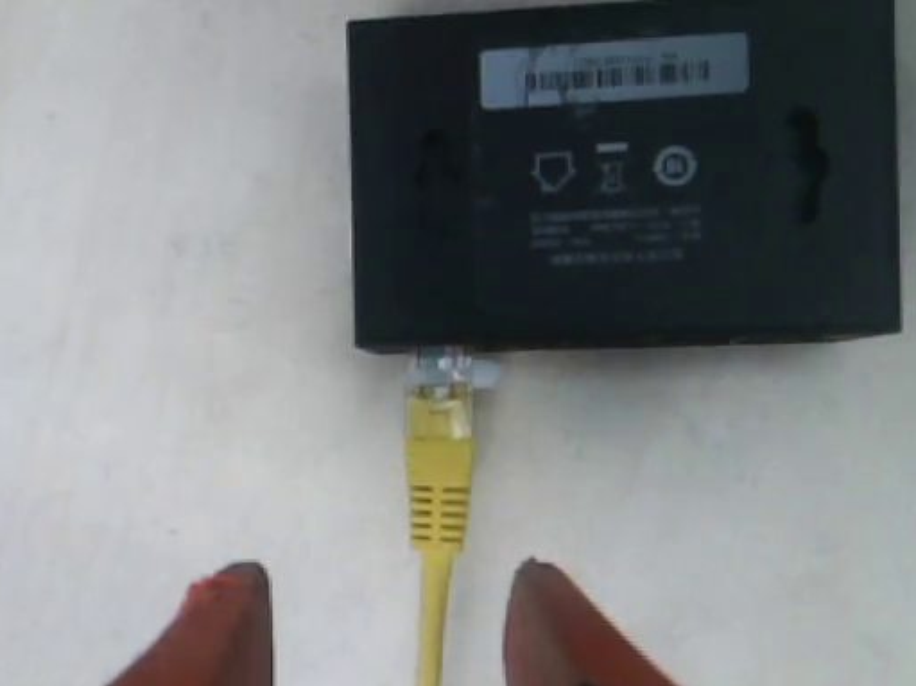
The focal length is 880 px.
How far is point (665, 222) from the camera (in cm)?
13.4
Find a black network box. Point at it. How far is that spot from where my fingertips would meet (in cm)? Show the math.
Where the fingertips would meet: at (394, 625), depth ≈ 12.0 cm
Black network box: at (619, 174), depth ≈ 13.4 cm
Forward = object depth - fingertip depth = 13.4 - 12.0 = 1.4 cm
Right of the fingertips ≈ 3.4 cm
Down from the fingertips ≈ -6.5 cm
Total distance = √(forward² + right² + down²) = √(1.4² + 3.4² + (-6.5)²) = 7.5 cm
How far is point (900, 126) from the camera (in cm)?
15.3
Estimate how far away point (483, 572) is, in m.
0.160
